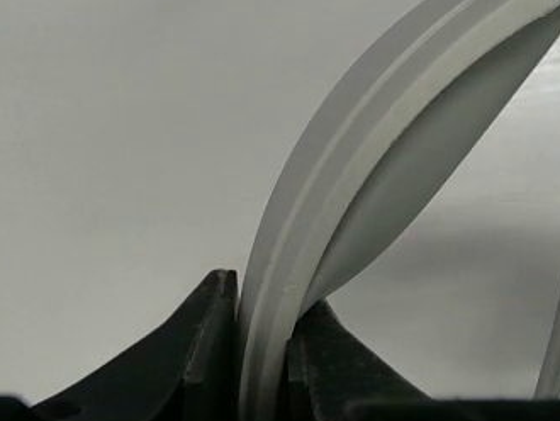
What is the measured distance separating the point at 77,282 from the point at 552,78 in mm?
261

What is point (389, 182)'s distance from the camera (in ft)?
0.379

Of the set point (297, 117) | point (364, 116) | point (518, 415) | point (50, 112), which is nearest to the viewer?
point (518, 415)

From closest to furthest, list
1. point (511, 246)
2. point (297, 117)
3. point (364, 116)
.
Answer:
point (364, 116) < point (511, 246) < point (297, 117)

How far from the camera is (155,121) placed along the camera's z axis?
0.350m

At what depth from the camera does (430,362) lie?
1.034ft

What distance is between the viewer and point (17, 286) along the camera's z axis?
0.360 metres

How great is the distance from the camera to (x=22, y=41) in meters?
0.368

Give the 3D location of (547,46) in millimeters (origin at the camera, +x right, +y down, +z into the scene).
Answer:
(48, -29, 118)

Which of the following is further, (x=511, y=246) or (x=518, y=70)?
(x=511, y=246)

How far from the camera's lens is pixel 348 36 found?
0.332 m

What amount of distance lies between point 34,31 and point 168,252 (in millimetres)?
146

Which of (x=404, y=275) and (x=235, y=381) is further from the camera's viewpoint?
(x=404, y=275)

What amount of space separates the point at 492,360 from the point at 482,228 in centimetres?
6.2

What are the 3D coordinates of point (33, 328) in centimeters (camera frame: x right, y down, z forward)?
(-13.3, 6.3, 35.7)

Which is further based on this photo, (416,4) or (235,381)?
(416,4)

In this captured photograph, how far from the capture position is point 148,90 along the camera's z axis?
1.154 ft

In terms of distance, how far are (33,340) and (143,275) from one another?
0.236 ft

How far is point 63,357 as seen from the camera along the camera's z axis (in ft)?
1.158

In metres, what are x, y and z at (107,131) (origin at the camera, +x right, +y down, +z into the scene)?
(-0.092, -0.042, 0.355)

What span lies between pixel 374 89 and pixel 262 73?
238mm

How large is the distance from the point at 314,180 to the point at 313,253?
12mm

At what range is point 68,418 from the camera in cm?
7.0
